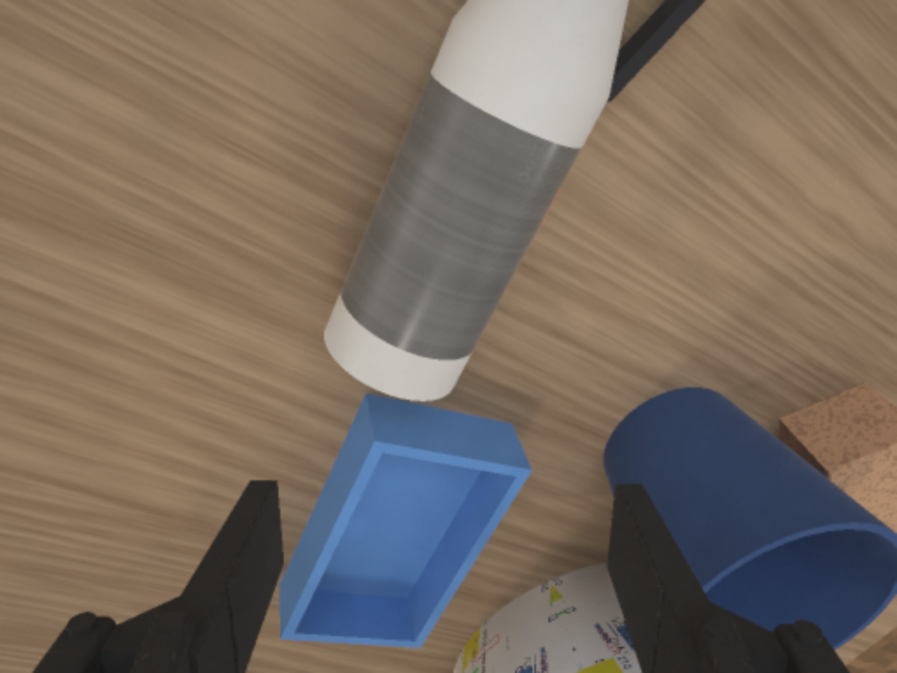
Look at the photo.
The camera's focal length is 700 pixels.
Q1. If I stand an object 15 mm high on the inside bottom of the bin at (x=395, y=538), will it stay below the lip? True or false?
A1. true

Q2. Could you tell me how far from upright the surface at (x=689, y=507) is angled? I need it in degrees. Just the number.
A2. 9

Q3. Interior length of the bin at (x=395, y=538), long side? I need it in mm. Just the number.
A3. 97

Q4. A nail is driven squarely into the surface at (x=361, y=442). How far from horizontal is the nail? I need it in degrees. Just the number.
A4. 1

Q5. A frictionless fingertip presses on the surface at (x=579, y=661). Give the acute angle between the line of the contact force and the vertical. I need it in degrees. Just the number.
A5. 77

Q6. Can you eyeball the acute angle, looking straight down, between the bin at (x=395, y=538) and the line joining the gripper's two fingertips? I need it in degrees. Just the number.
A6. 67

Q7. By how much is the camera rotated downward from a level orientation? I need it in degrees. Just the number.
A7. 54

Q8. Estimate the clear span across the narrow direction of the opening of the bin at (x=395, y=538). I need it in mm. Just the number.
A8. 52

